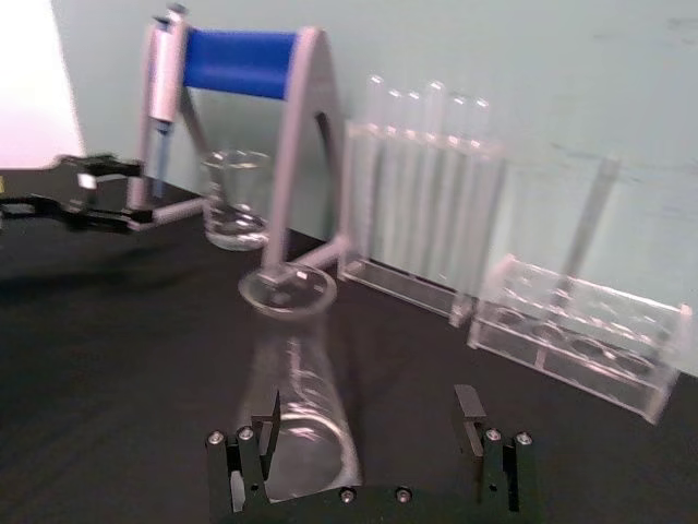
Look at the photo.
From this vantage point, how far off is the surface at (274,93)?
45.7 cm
How do the surface at (191,326) and the surface at (194,426) compare, which is closer to the camera?
the surface at (194,426)
i need the depth for the surface at (458,326)
44.5 cm
Tell me how far into the scene the surface at (508,379) sits, measured from the camera.
37.9 cm
please estimate depth for the surface at (509,326)
42.8 cm
How far is the surface at (194,426) away from the surface at (191,326)?
12.9 cm
